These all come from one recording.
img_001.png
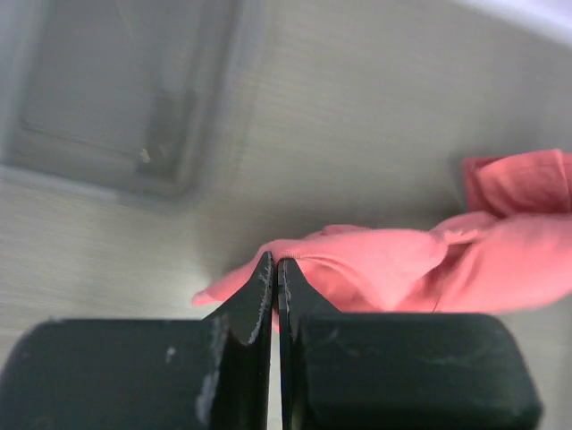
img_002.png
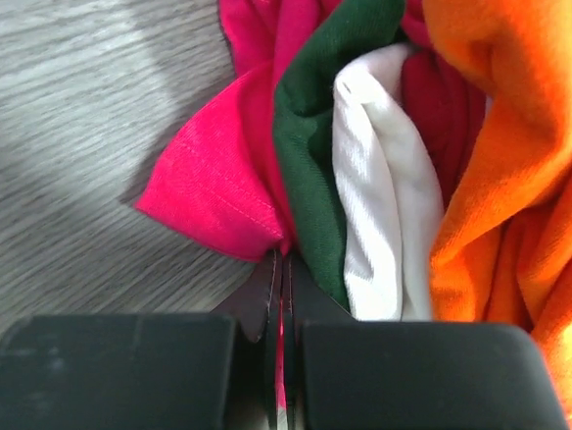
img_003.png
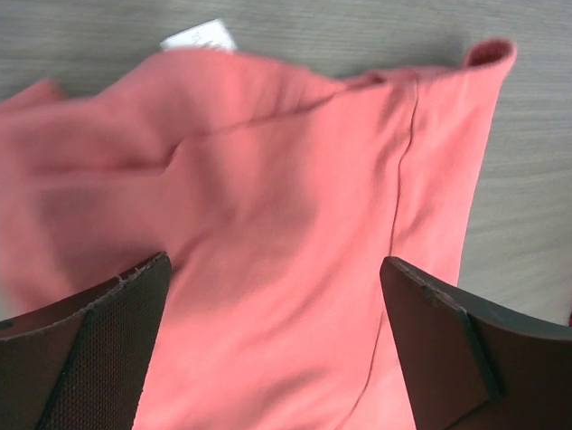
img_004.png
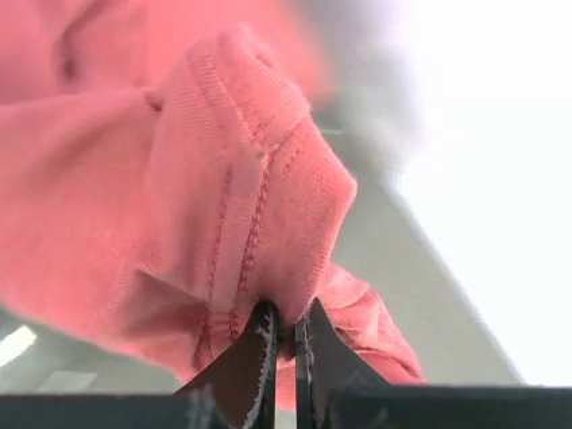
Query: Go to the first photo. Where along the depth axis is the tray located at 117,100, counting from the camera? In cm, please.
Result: Roughly 43.3 centimeters from the viewpoint.
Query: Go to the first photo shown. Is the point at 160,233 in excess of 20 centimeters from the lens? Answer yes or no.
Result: Yes.
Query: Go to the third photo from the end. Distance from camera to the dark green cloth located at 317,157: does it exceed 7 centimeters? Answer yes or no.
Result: Yes.
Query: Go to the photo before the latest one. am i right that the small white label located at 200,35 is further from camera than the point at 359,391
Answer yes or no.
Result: No.
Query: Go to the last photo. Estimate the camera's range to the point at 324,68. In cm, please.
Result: The depth is 45.8 centimeters.
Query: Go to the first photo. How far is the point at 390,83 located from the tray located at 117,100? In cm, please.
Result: Straight line: 37.3 centimeters.
